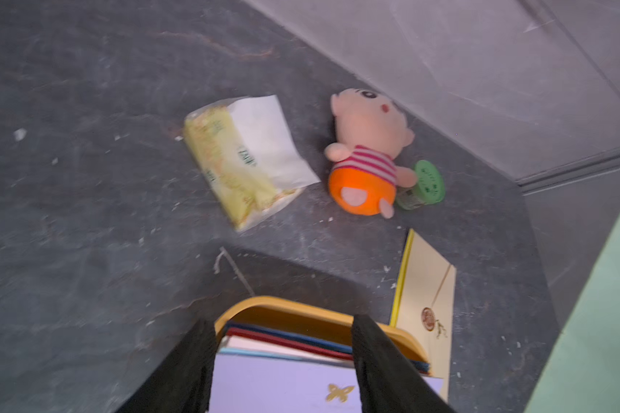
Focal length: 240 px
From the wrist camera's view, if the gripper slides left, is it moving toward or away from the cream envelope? away from
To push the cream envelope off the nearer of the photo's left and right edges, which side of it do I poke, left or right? left
